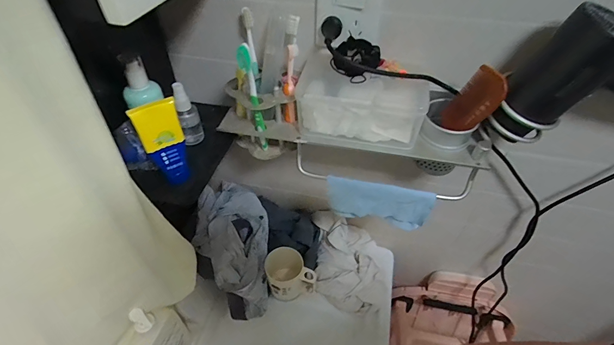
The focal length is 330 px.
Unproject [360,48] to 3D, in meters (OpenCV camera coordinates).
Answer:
(0.076, -0.176, 0.471)

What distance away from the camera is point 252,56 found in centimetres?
51.6

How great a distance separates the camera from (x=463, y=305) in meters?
0.84

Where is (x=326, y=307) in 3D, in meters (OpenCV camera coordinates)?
(0.043, 0.297, 0.730)

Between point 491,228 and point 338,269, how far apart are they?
1.072 ft

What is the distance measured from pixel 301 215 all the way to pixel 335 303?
0.20m

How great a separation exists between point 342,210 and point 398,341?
49.2 centimetres

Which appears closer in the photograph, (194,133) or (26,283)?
(26,283)

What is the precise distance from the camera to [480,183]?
24.18 inches

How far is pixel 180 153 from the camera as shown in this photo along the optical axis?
45.0 centimetres

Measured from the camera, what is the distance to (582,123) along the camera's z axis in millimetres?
457

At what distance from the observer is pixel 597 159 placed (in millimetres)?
502

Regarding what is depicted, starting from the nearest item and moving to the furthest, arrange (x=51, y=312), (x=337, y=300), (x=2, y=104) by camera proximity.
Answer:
(x=2, y=104) → (x=51, y=312) → (x=337, y=300)

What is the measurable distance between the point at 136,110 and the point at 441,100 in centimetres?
40.6

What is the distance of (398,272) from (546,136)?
1.658 ft

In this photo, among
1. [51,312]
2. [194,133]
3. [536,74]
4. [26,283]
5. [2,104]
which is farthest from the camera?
[194,133]

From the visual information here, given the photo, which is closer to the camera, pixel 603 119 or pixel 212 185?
pixel 603 119

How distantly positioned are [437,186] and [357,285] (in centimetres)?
26.4

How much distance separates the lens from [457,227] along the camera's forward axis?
72.4 cm

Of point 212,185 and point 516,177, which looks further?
point 212,185

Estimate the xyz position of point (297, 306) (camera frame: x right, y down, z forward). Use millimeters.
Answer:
(-21, 301, 743)

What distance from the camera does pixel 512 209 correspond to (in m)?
0.62

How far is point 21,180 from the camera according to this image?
0.29 meters
